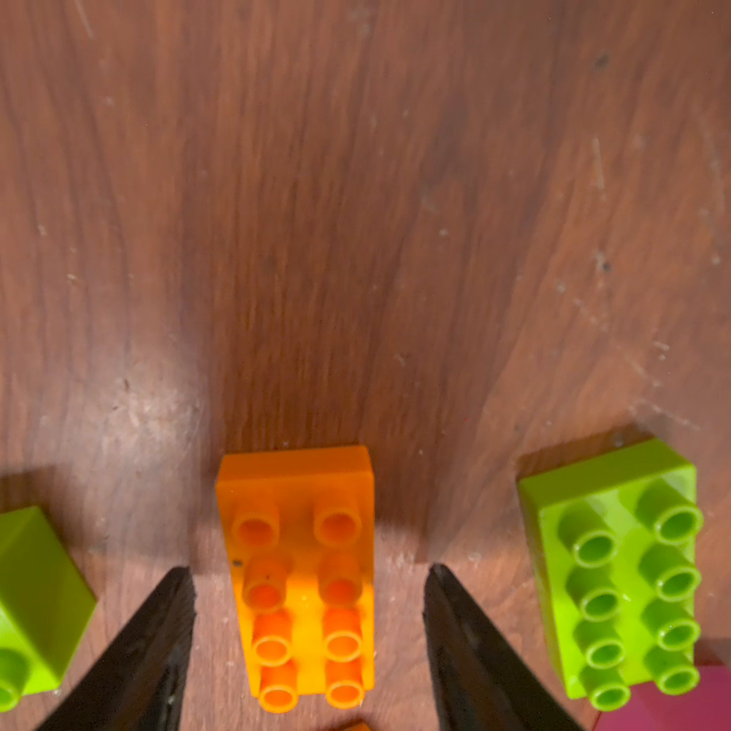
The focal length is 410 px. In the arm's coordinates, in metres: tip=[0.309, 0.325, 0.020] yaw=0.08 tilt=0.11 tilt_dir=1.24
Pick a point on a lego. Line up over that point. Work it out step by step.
Lego: at (296, 511)
Spot straight below the gripper: (316, 592)
Offset right in the picture ~ -0.005 m
Offset up in the picture ~ 0.027 m
Picture right, in the arm's axes = (cos(yaw), sin(yaw)) = (cos(0.08), sin(0.08)) = (0.997, 0.080)
Picture up, in the arm's axes = (-sin(yaw), cos(yaw)) = (-0.080, 0.997)
Move = offset right * picture right + offset up * picture up = -0.005 * (0.997, 0.080) + 0.027 * (-0.080, 0.997) = (-0.007, 0.027) m
Goal = tip + move = (0.309, 0.325) + (-0.007, 0.027) = (0.302, 0.352) m
Length of the move = sqrt((-0.007)**2 + 0.027**2) = 0.028 m
Lined up to begin with (within 0.02 m)? 0.028 >= 0.02, so no
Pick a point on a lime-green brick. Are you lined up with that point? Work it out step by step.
Lime-green brick: at (609, 511)
Spot straight below the gripper: (316, 592)
Offset right in the picture ~ 0.061 m
Offset up in the picture ~ 0.023 m
Picture right, in the arm's axes = (cos(yaw), sin(yaw)) = (cos(0.08), sin(0.08)) = (0.997, 0.080)
Picture up, in the arm's axes = (-sin(yaw), cos(yaw)) = (-0.080, 0.997)
Move = offset right * picture right + offset up * picture up = 0.061 * (0.997, 0.080) + 0.023 * (-0.080, 0.997) = (0.059, 0.028) m
Goal = tip + move = (0.309, 0.325) + (0.059, 0.028) = (0.368, 0.353) m
Length of the move = sqrt(0.059**2 + 0.028**2) = 0.065 m
Lined up (within 0.02 m)? 0.065 >= 0.02, so no
